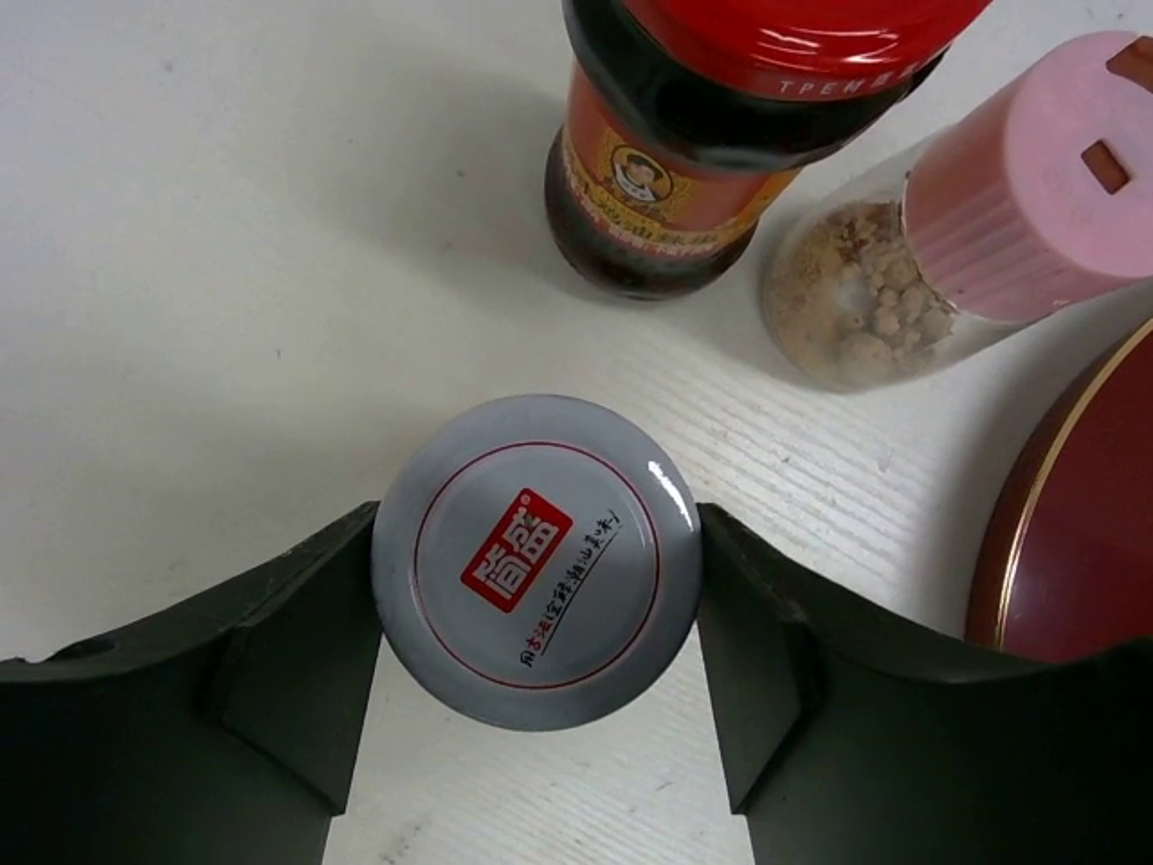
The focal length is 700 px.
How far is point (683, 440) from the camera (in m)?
0.23
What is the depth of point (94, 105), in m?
0.22
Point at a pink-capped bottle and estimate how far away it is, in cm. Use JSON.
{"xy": [1011, 217], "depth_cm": 12.8}
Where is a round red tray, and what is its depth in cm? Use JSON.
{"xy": [1063, 584], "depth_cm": 22.9}
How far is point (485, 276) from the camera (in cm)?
22.5
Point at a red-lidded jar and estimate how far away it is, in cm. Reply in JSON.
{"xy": [703, 100], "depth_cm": 10.9}
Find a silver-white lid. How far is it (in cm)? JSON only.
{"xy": [537, 530], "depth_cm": 12.5}
